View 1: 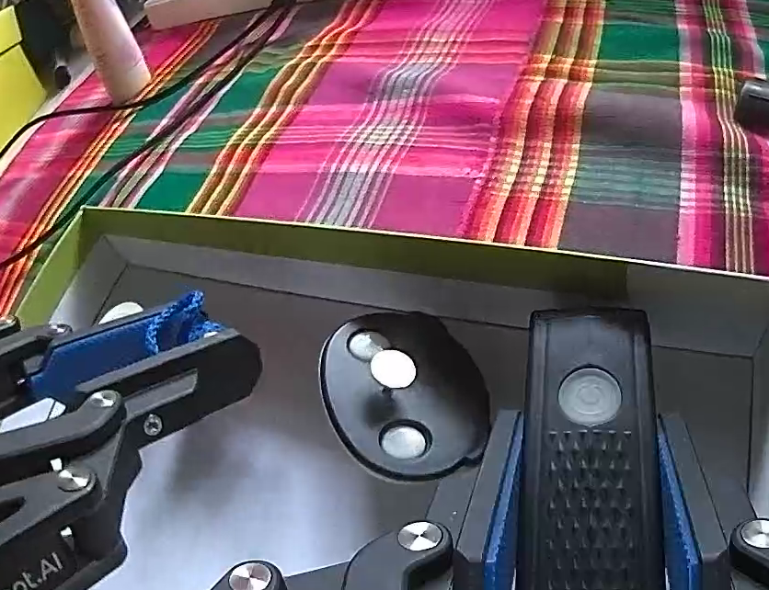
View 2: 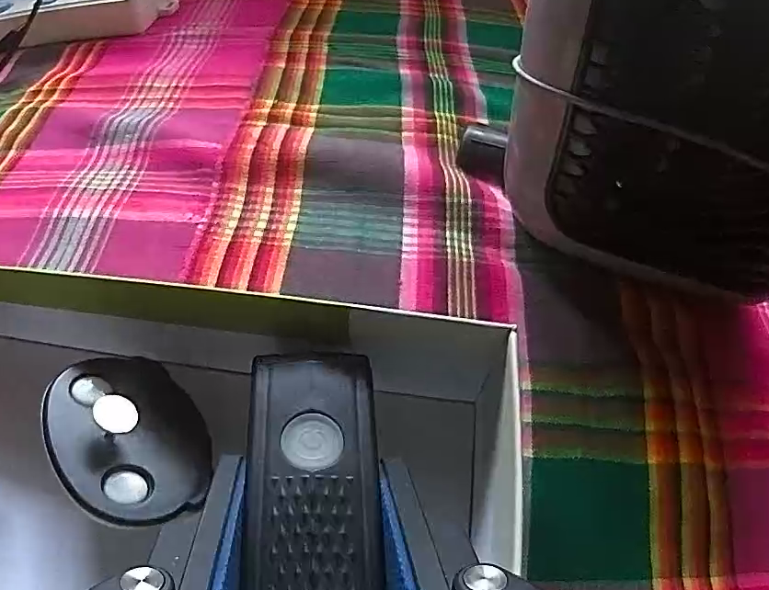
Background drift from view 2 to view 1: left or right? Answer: right
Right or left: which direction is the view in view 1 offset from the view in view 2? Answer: left
